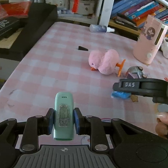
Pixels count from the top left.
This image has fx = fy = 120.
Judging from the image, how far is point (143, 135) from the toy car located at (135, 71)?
Roughly 26.2 cm
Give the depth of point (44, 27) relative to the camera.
Roughly 41.8 cm
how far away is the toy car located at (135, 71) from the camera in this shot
Roughly 30.6 cm
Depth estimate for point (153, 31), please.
Roughly 33.9 cm
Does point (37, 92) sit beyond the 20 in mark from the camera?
No
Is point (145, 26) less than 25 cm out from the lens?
No
